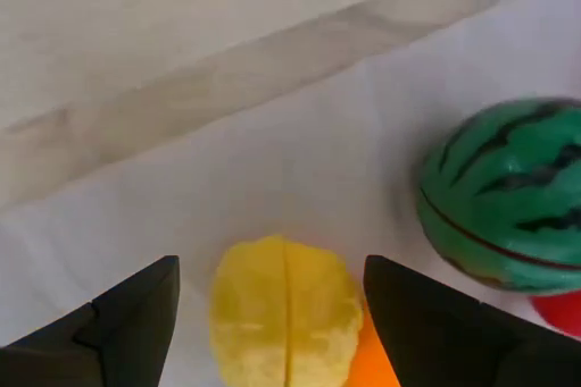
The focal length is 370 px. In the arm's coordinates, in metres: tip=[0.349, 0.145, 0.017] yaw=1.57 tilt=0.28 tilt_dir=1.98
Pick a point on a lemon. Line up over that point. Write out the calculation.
Lemon: pixel (287, 318)
Where the gripper would land: (277, 268)
Error right in the picture ≈ 0.001 m
Error up in the picture ≈ -0.012 m
Picture right, in the arm's axes = (cos(yaw), sin(yaw)) = (cos(1.57), sin(1.57)) = (0.001, 1.000)
Picture up, in the arm's axes = (-sin(yaw), cos(yaw)) = (-1.000, 0.001)
Move = error right × picture right + error up × picture up = 0.001 × (0.001, 1.000) + (-0.012) × (-1.000, 0.001) = (0.012, 0.001) m
Goal = tip + move = (0.349, 0.145) + (0.012, 0.001) = (0.361, 0.146) m
Distance to move = √(0.012² + 0.001²) = 0.012 m
Lined up to begin with (within 0.02 m)? 0.012 < 0.02, so yes
